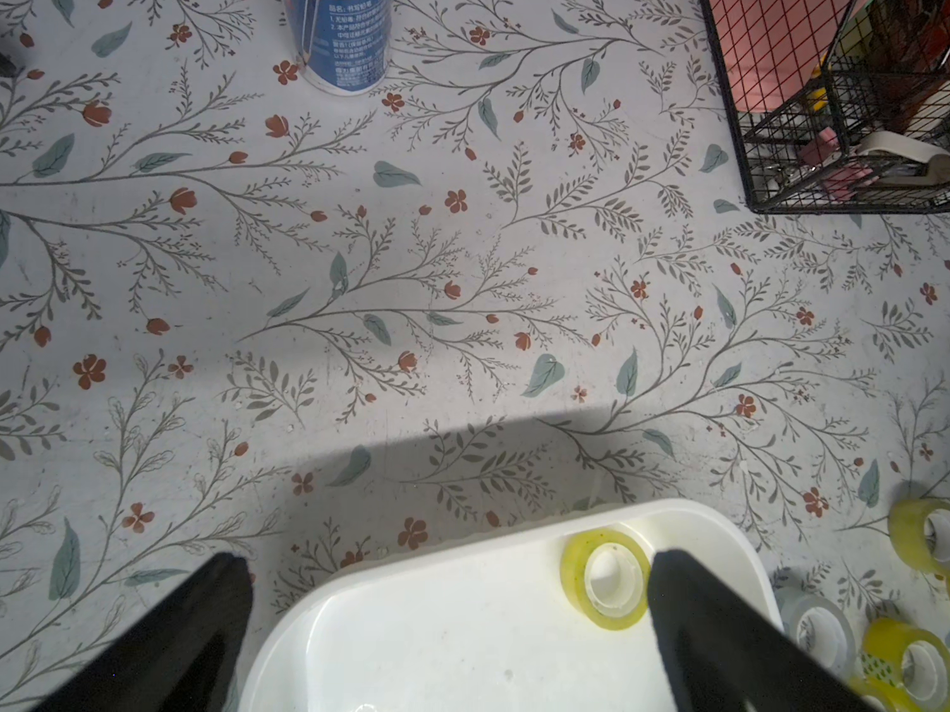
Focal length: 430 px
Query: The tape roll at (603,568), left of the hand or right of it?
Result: Right
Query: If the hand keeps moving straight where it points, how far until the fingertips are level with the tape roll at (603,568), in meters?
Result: Approx. 0.104 m
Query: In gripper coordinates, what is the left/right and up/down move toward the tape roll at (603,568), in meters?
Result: 0.095 m right, 0.144 m down
